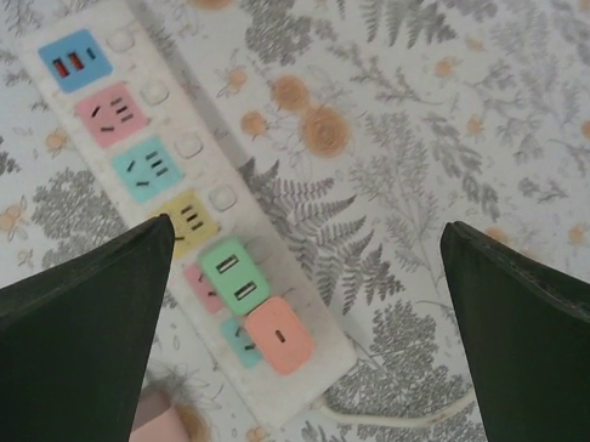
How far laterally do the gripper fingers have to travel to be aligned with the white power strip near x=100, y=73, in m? Roughly 0.137m to the left for the white power strip near x=100, y=73.
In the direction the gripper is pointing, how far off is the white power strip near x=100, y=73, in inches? About 6.5in.
